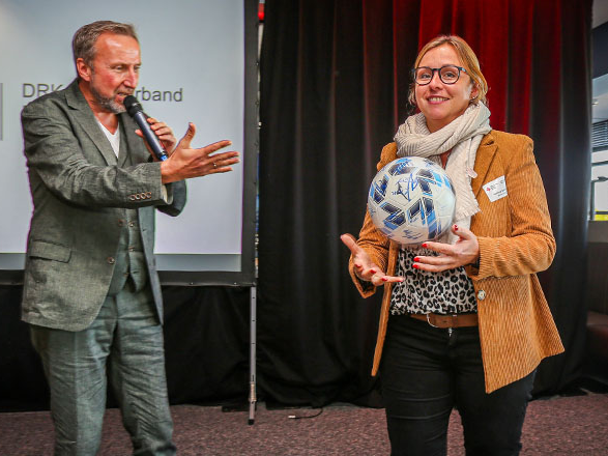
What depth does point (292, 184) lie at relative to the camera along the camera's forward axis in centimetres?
310

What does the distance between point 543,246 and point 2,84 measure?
104 inches

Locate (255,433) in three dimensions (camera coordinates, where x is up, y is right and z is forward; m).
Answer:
(-1.06, -0.25, 2.73)

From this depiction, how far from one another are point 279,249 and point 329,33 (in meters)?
1.31

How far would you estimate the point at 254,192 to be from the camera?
109 inches

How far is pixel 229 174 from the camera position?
282 centimetres

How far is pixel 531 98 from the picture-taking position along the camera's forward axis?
3316 millimetres

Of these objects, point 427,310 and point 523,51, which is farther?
point 523,51

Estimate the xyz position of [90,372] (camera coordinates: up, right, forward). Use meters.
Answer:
(-0.42, -0.63, 1.56)

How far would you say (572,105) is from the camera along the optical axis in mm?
3376

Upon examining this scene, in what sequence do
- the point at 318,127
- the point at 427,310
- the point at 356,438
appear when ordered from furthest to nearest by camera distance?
the point at 318,127 > the point at 356,438 > the point at 427,310

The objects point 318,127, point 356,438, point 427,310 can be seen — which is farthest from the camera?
point 318,127

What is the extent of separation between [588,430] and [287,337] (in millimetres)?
1684

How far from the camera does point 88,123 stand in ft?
5.25

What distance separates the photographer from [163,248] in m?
2.78

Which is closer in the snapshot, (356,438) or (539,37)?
(356,438)

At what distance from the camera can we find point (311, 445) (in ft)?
8.54

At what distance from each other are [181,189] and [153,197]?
0.45 meters

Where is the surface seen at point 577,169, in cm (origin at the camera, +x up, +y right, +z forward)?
(38, 175, 337)

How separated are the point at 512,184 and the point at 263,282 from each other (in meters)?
1.99

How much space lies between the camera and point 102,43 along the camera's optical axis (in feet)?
5.42

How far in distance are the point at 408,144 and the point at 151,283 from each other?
0.90 metres

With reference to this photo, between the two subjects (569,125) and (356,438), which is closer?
(356,438)
